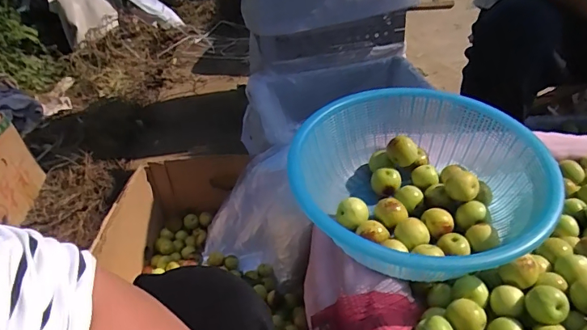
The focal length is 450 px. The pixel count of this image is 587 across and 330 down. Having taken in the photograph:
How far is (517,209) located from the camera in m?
0.520

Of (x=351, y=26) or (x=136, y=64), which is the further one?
(x=136, y=64)

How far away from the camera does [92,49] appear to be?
6.963 feet

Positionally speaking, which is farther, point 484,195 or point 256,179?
point 256,179

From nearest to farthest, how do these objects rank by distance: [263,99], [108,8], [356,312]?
[356,312]
[263,99]
[108,8]

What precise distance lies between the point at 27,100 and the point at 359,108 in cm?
127.4

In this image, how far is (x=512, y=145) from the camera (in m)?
0.530

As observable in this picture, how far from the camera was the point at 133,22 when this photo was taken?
7.223 feet

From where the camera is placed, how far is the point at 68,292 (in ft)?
0.862

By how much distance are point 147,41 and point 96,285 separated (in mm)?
2144

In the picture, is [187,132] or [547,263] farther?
[187,132]

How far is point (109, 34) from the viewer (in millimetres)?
2260

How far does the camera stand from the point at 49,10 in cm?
236.8

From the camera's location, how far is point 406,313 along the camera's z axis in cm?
44.8

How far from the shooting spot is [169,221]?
3.384 ft

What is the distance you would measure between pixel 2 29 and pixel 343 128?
2268 millimetres

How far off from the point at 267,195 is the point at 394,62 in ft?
1.730

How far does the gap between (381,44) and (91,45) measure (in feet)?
4.939

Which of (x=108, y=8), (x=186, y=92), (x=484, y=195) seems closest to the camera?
(x=484, y=195)

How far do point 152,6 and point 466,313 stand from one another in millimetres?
2343

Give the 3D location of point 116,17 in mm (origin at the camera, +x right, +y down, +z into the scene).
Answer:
(-843, -701, 2135)

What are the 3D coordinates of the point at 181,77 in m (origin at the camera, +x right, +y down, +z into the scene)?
(-0.462, -0.362, 1.855)

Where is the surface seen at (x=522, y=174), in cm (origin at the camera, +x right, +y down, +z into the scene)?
(26.5, 1.1, 52.0)
